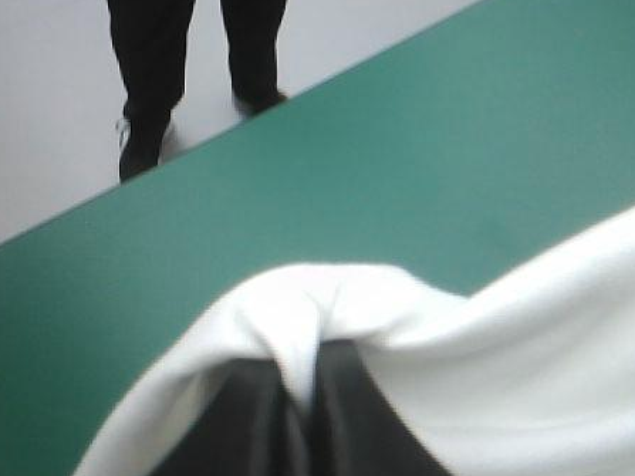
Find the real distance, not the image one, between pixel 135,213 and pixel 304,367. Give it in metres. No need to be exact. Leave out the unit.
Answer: 0.6
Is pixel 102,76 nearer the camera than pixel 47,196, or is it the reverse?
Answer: pixel 47,196
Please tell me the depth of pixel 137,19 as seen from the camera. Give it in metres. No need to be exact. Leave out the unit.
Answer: 1.2
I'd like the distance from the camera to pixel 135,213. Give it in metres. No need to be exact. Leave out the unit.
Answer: 0.7
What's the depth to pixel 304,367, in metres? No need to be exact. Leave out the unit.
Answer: 0.1
